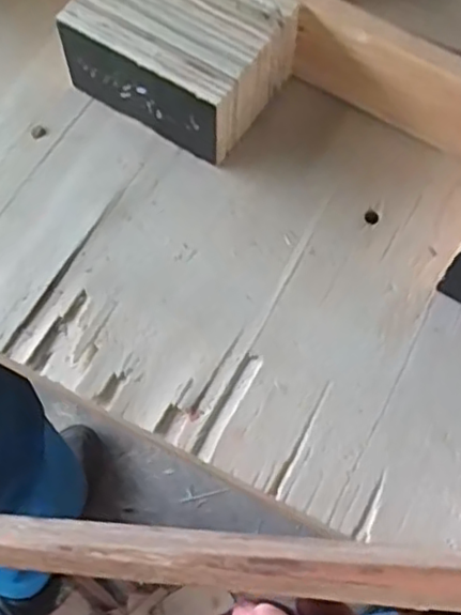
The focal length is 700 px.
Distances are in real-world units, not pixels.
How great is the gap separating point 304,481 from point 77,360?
0.147 meters

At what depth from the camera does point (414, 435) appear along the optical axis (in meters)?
0.393

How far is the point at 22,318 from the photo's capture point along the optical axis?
1.369 ft

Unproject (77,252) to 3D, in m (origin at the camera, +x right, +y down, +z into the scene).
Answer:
(-0.096, -0.034, 0.438)

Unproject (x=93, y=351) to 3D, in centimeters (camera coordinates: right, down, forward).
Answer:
(-8.1, 2.6, 41.0)

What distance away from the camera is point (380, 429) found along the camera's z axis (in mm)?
393

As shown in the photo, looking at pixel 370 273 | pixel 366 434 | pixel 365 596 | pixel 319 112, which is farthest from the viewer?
pixel 319 112

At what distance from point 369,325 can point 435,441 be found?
7.7 cm

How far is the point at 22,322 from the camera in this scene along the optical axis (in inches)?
16.37

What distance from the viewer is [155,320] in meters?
0.419

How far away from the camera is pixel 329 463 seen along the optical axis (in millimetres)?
383

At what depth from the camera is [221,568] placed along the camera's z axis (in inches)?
12.51

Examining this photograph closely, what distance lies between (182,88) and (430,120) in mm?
159

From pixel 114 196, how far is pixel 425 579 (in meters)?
0.293

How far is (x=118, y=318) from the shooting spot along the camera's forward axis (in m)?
0.420

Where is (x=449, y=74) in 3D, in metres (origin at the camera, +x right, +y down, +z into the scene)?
(0.129, -0.137, 0.431)

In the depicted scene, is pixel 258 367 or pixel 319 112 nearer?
pixel 258 367

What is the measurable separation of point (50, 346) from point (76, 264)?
0.184 feet

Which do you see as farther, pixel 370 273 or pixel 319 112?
pixel 319 112

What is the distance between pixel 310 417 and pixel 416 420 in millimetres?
59

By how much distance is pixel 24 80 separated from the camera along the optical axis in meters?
0.512

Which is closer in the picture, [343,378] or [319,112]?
[343,378]

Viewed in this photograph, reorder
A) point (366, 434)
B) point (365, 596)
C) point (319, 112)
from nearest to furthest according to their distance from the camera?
1. point (365, 596)
2. point (366, 434)
3. point (319, 112)
